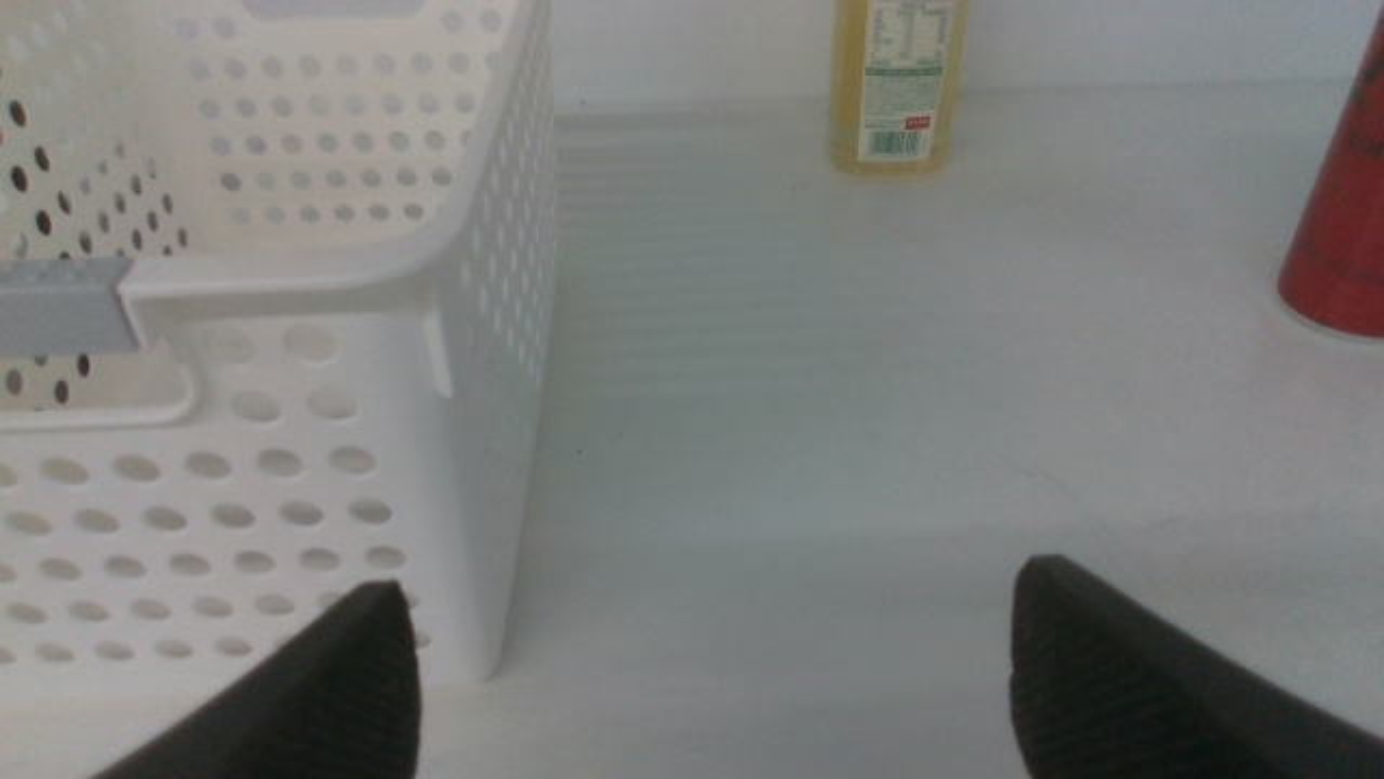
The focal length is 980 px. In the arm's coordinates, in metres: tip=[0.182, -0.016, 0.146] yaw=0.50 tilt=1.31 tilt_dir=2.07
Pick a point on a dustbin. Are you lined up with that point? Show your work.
Dustbin: at (327, 282)
Spot straight below the gripper: below the picture
Offset right in the picture ≈ -0.069 m
Offset up in the picture ≈ 0.075 m
Picture right, in the arm's axes = (cos(yaw), sin(yaw)) = (cos(0.50), sin(0.50)) = (0.878, 0.479)
Picture up, in the arm's axes = (-sin(yaw), cos(yaw)) = (-0.479, 0.878)
Move = offset right · picture right + offset up · picture up = -0.069 · (0.878, 0.479) + 0.075 · (-0.479, 0.878) = (-0.097, 0.033) m
Goal = tip + move = (0.182, -0.016) + (-0.097, 0.033) = (0.085, 0.017) m
Distance to move = √((-0.097)² + 0.033²) = 0.102 m
Lined up (within 0.02 m)? 0.102 ≥ 0.02, so no
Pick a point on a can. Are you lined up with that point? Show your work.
Can: at (1341, 219)
Spot straight below the gripper: below the picture
Offset right in the picture ≈ 0.242 m
Offset up in the picture ≈ 0.257 m
Picture right, in the arm's axes = (cos(yaw), sin(yaw)) = (cos(0.50), sin(0.50)) = (0.878, 0.479)
Picture up, in the arm's axes = (-sin(yaw), cos(yaw)) = (-0.479, 0.878)
Move = offset right · picture right + offset up · picture up = 0.242 · (0.878, 0.479) + 0.257 · (-0.479, 0.878) = (0.089, 0.342) m
Goal = tip + move = (0.182, -0.016) + (0.089, 0.342) = (0.271, 0.326) m
Distance to move = √(0.089² + 0.342²) = 0.353 m
Lined up (within 0.02 m)? 0.353 ≥ 0.02, so no
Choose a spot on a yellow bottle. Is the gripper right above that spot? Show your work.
Yellow bottle: at (898, 98)
Spot straight below the gripper: below the picture
Offset right in the picture ≈ 0.101 m
Offset up in the picture ≈ 0.401 m
Picture right, in the arm's axes = (cos(yaw), sin(yaw)) = (cos(0.50), sin(0.50)) = (0.878, 0.479)
Picture up, in the arm's axes = (-sin(yaw), cos(yaw)) = (-0.479, 0.878)
Move = offset right · picture right + offset up · picture up = 0.101 · (0.878, 0.479) + 0.401 · (-0.479, 0.878) = (-0.103, 0.400) m
Goal = tip + move = (0.182, -0.016) + (-0.103, 0.400) = (0.079, 0.384) m
Distance to move = √((-0.103)² + 0.400²) = 0.413 m
Lined up (within 0.02 m)? 0.413 ≥ 0.02, so no
